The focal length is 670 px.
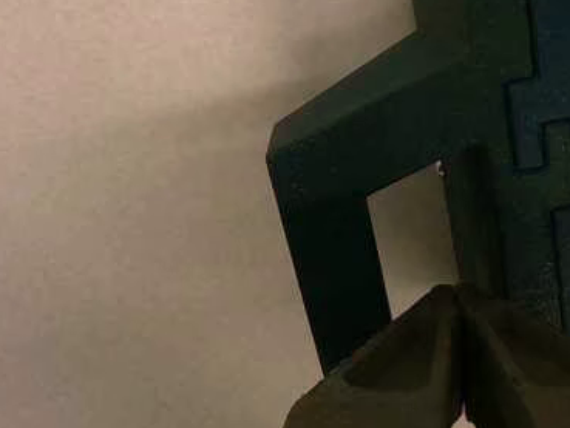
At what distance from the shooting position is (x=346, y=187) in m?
0.108

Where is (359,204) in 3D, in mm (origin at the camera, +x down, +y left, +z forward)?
(-2, -12, 109)

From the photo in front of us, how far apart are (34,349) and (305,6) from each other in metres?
0.102

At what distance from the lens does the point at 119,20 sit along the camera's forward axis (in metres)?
0.138

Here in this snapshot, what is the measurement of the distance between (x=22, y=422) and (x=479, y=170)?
0.131 metres

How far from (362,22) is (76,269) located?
0.084 m

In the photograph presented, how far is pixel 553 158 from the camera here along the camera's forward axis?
0.104m

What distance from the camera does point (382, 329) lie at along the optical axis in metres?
0.110

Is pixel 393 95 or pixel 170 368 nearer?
pixel 393 95

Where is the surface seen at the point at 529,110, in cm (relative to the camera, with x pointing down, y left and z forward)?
(-1.6, -3.9, 10.1)

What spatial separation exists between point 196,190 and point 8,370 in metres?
0.065

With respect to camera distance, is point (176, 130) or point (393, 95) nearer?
point (393, 95)

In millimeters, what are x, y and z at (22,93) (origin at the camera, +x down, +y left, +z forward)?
(-25, 52, 146)

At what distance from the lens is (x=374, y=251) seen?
113 mm

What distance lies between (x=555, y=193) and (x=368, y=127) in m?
0.034

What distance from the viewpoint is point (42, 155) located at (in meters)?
0.151

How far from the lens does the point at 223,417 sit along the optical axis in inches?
6.93

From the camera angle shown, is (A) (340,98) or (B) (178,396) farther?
(B) (178,396)

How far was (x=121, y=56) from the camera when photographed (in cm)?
14.1

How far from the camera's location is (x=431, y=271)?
154 millimetres
